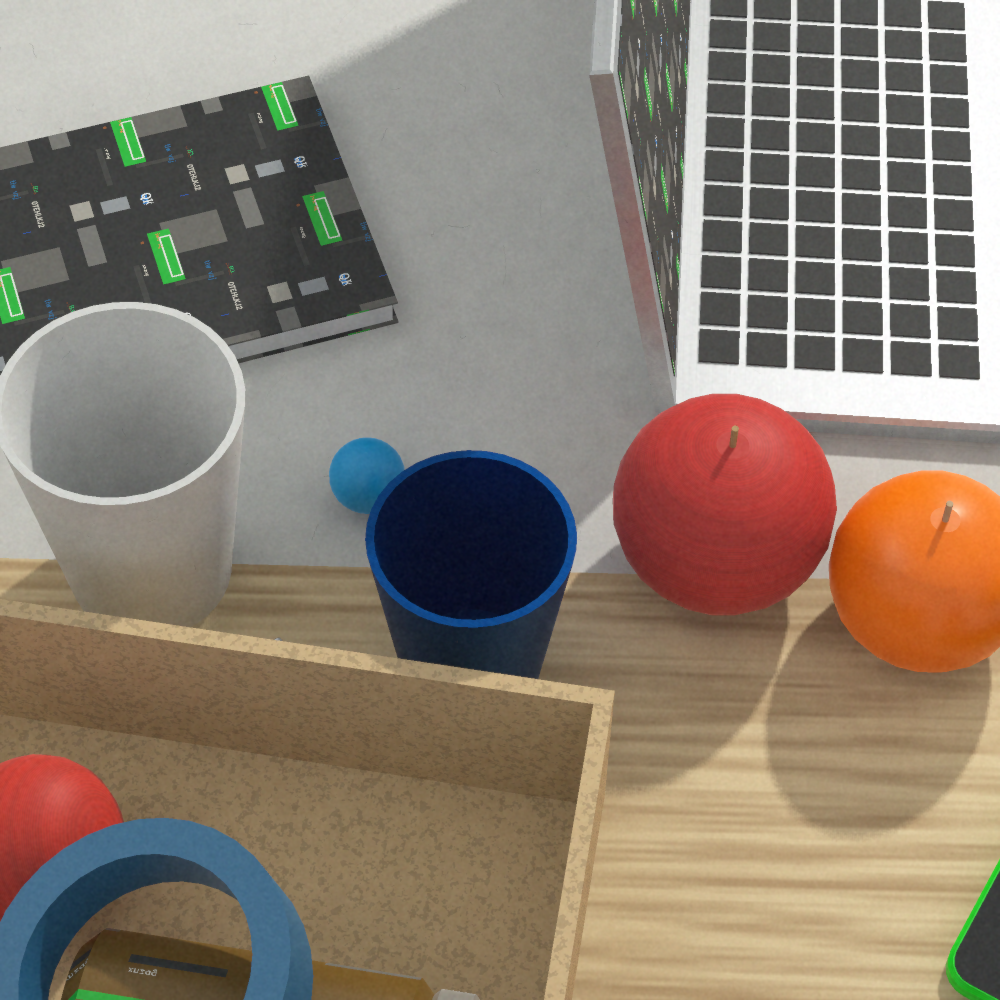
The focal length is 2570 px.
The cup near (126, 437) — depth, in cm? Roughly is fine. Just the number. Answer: 96
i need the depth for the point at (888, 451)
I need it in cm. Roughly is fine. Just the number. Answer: 101
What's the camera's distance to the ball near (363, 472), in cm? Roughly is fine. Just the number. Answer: 97
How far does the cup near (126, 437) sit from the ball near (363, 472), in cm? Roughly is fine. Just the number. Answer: 9
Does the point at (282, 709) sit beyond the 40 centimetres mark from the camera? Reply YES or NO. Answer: YES
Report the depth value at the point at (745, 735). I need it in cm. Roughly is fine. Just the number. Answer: 94
